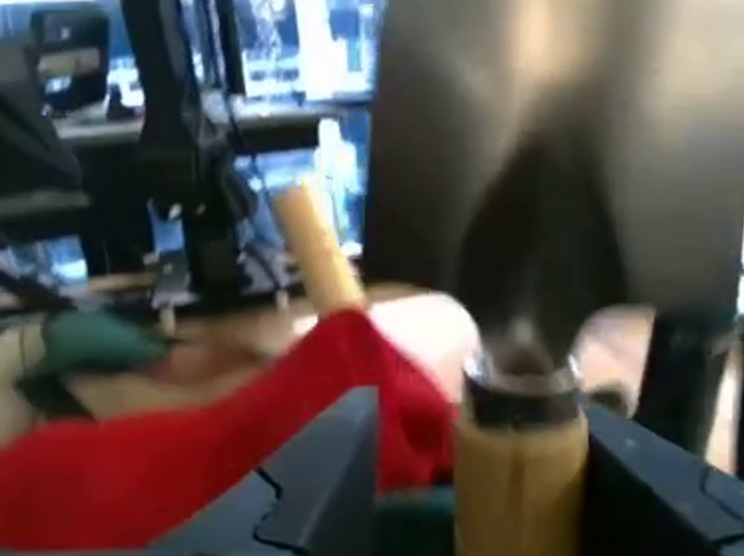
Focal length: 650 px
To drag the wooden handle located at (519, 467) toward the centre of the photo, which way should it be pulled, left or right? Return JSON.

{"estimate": "left"}

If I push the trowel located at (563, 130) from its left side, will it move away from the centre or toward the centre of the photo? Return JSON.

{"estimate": "away from the centre"}

